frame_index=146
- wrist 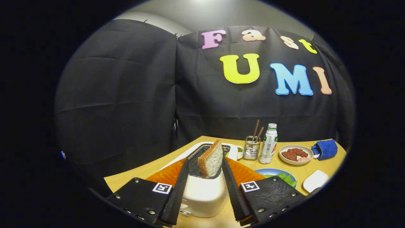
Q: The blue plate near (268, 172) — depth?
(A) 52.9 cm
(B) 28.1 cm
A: B
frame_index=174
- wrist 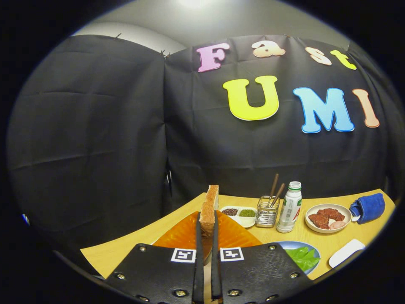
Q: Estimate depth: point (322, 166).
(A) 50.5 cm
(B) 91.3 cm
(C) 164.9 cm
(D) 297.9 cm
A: A
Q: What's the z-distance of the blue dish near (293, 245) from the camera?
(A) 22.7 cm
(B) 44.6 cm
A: A
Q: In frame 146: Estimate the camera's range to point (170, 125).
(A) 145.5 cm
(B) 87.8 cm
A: B
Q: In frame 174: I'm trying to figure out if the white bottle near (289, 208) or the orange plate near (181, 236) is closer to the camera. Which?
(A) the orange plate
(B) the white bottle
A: A
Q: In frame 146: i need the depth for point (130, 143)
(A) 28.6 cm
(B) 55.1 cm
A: B
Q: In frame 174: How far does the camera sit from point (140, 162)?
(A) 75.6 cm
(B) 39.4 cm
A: A
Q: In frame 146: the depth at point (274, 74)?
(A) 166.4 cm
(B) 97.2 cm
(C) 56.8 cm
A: C
